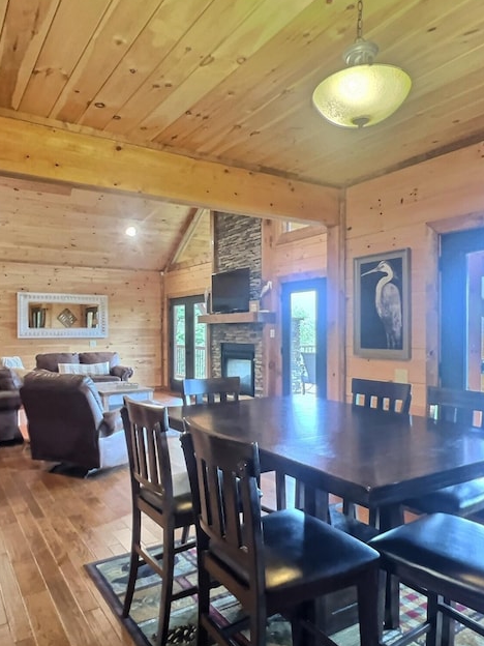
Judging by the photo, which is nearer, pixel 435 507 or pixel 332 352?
pixel 435 507

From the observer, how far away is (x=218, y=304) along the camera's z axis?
26.0 ft

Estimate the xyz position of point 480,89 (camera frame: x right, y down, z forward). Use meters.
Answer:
(1.25, -1.22, 2.55)

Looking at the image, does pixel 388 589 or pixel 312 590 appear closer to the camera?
pixel 312 590

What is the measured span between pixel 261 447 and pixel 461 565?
775 mm

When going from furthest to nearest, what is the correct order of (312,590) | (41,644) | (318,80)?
(318,80) > (41,644) > (312,590)

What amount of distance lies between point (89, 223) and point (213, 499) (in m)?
8.00

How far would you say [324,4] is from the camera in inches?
72.1

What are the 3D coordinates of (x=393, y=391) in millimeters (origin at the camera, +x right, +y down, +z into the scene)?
(917, 422, 2841)

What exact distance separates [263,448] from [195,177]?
2.17 meters

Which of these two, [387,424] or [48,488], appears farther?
[48,488]

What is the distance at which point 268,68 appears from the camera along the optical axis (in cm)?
227

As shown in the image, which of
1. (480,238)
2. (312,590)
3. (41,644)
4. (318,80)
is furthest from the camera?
(480,238)

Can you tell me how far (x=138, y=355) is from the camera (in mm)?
10312

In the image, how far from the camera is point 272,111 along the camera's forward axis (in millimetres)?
2715

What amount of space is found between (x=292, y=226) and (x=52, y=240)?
479 cm

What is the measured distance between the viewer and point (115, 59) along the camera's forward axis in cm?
216

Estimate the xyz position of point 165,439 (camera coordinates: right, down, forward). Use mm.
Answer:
(-324, 494, 1925)

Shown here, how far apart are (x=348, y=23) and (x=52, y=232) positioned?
770cm

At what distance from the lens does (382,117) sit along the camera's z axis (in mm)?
1909

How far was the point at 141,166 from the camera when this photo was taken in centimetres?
308

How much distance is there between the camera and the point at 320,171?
3726 mm

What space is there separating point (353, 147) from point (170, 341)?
7773 mm
